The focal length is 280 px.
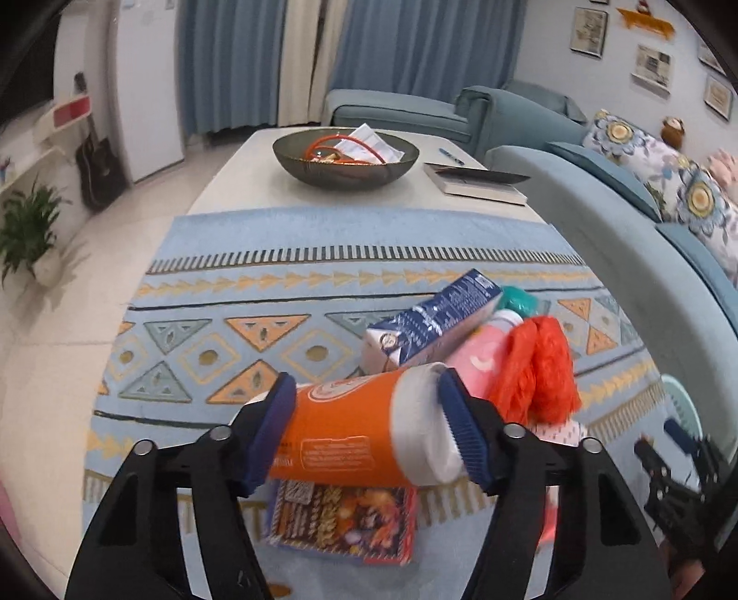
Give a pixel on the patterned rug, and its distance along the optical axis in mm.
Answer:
(230, 286), 285 mm

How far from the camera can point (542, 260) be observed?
0.394 meters

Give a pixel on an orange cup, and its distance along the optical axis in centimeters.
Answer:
(350, 438), 10.9 centimeters

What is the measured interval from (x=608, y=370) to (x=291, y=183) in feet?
1.913

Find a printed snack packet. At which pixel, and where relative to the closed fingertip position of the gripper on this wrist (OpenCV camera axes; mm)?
[341, 521], offset (-17, 97, 5)

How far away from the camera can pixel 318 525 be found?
13.2 cm

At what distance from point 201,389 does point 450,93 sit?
102.84 inches

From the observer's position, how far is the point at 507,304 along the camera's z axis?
280mm

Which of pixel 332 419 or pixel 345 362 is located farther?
pixel 345 362

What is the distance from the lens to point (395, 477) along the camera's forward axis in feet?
0.349

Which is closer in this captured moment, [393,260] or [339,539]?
[339,539]

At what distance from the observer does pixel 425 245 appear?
37.4 cm

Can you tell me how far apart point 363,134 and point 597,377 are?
24.35 inches

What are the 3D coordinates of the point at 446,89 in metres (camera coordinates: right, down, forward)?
(0.644, -1.802, 1.816)

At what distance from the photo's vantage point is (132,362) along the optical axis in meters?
0.202

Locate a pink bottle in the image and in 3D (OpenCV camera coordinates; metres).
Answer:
[479,355], at (0.081, 0.037, 0.197)

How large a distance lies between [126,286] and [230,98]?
1.671 m

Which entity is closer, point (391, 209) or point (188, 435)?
point (188, 435)

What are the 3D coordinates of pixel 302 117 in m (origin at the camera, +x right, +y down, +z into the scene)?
(-0.528, -1.473, 1.846)

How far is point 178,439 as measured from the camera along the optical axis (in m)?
0.168

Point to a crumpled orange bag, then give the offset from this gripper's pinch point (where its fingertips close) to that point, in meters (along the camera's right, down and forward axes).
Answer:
(535, 374), offset (0.121, 0.016, 0.048)

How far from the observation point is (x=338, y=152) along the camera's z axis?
551 mm

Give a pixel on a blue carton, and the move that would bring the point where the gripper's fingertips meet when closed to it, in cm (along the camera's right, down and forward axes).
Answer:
[429, 327], offset (4.3, -1.9, 6.8)
